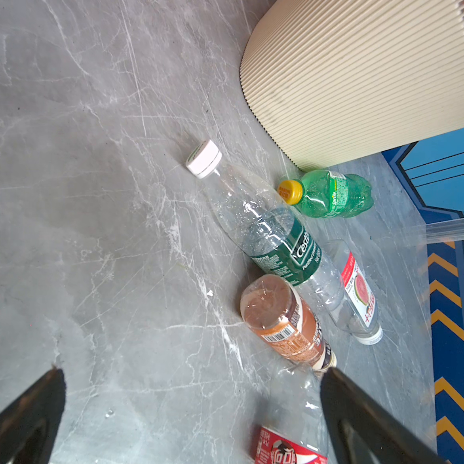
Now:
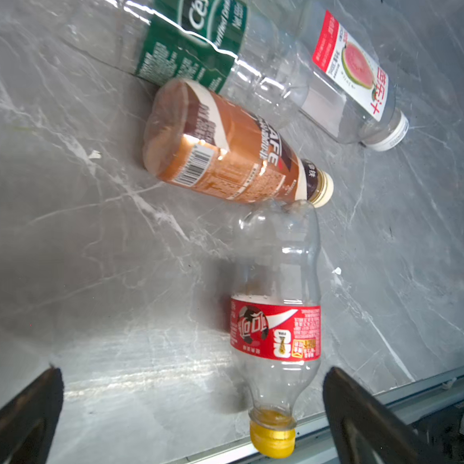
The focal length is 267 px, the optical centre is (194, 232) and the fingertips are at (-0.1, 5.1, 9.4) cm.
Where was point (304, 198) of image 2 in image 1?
[320, 367]
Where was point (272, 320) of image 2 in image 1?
[300, 459]
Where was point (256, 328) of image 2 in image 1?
[286, 461]
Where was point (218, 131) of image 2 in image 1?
[300, 320]
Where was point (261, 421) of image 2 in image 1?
out of view
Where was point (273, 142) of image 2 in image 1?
[319, 331]
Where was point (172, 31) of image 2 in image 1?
[287, 253]
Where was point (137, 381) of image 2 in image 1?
out of view
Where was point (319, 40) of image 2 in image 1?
[344, 268]
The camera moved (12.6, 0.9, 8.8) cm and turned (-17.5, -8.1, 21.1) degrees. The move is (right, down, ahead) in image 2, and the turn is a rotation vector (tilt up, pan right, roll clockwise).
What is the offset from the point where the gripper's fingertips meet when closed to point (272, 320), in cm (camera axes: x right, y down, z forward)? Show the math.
In image 1: (300, 459)
Lens distortion: small
Corrected for the turn = (300, 459) rotated by (17.5, 8.1, -21.1) degrees = (380, 306)
Shift in x = 380 − 272 = 108 px
Pixels from centre = 380 − 194 = 186 px
Depth = (focal length × move right − pixels from centre × move ahead) ÷ shift = (267 × 12.6 − 186 × 8.8) ÷ 108 = (3364.2 − 1636.8) ÷ 108 = 1727.4 ÷ 108 = 16.0 cm
Right of the camera ≈ 4.7 cm
Down from the camera ≈ 4.9 cm
Offset = (right, down, depth) − fingertips = (4.7, 4.9, 16.0) − (-0.1, 5.1, 9.4) = (4.8, -0.2, 6.6) cm
Between the fingers? no
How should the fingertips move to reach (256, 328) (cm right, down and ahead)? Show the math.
In image 1: (286, 461)
Lens distortion: small
Corrected for the turn = (286, 461) rotated by (17.5, 8.1, -21.1) degrees = (367, 311)
Shift in x = 367 − 256 = 111 px
Pixels from centre = 367 − 194 = 173 px
Depth = (focal length × move right − pixels from centre × move ahead) ÷ shift = (267 × 12.6 − 173 × 8.8) ÷ 111 = (3364.2 − 1522.4) ÷ 111 = 1841.8 ÷ 111 = 16.6 cm
Right of the camera ≈ 3.9 cm
Down from the camera ≈ 5.6 cm
Offset = (right, down, depth) − fingertips = (3.9, 5.6, 16.6) − (-0.1, 5.1, 9.4) = (4.0, 0.5, 7.2) cm
Between the fingers? no
